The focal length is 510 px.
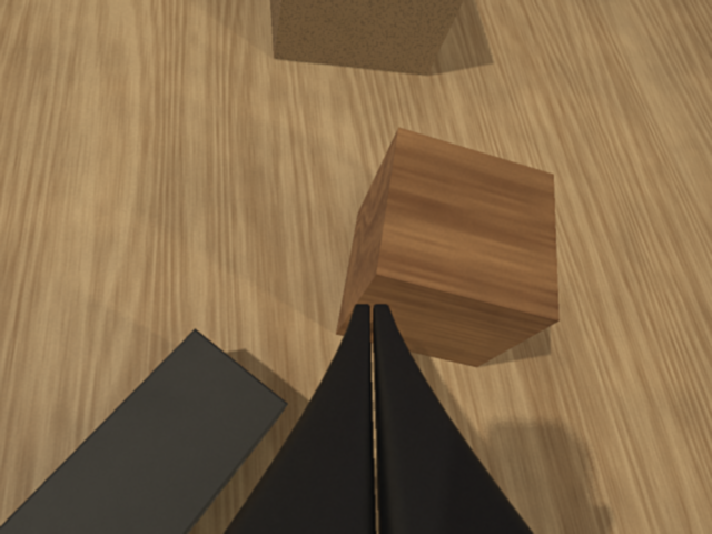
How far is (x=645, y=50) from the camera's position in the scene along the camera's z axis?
34.5 centimetres

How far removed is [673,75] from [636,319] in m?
0.197

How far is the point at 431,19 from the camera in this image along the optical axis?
0.813 feet

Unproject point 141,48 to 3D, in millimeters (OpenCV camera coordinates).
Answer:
(-101, -103, 241)

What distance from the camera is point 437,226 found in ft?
0.546

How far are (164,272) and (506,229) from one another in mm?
128

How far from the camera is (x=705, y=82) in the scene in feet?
1.136

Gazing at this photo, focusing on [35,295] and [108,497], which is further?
[35,295]

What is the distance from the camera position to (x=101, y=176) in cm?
20.9

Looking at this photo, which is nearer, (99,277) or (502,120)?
(99,277)

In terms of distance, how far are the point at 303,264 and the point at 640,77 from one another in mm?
266

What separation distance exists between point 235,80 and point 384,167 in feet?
0.341

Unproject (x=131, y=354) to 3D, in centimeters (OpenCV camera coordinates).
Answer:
(-8.0, 3.1, 18.2)

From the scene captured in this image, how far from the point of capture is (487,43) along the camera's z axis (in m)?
0.307

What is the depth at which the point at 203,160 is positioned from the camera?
0.733 feet

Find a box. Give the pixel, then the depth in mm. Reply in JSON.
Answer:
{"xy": [158, 451], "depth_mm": 141}

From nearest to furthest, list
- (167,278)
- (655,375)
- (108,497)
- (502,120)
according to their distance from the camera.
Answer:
(108,497)
(167,278)
(655,375)
(502,120)

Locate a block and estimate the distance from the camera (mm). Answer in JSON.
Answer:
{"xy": [455, 249], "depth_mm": 164}

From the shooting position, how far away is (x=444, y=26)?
25.2cm
